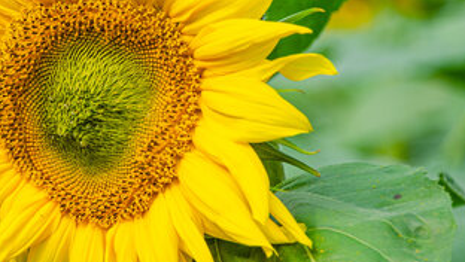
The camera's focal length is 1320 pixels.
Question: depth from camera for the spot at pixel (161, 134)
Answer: The depth of the spot at pixel (161, 134) is 50.9 cm.

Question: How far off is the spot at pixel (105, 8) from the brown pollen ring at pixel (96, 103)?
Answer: The distance of the brown pollen ring at pixel (96, 103) from the spot at pixel (105, 8) is about 3.8 cm.

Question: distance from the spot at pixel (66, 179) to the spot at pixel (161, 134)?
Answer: The estimated distance from the spot at pixel (161, 134) to the spot at pixel (66, 179) is 4.7 cm.

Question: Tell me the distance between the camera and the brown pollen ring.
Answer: From the viewpoint of this photo, the brown pollen ring is 52.4 cm away.

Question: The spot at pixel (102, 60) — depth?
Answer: Measured from the camera, the spot at pixel (102, 60) is 52.9 cm away.

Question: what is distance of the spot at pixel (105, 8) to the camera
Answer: From where the picture was taken, the spot at pixel (105, 8) is about 51.8 cm away.

